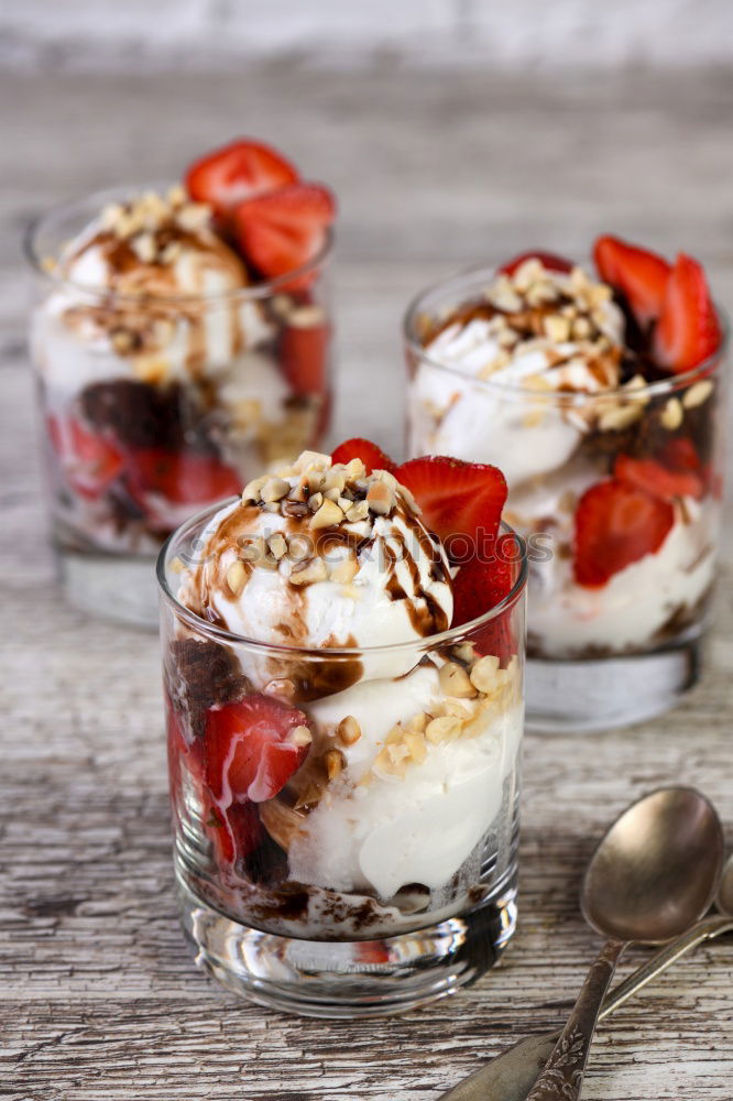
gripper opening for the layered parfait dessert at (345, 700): 73 millimetres
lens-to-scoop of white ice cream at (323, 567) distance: 459 millimetres
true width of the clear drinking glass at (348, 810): 72 millimetres
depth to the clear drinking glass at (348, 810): 454 millimetres
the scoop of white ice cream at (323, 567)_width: 52 millimetres
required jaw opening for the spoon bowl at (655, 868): 34 millimetres
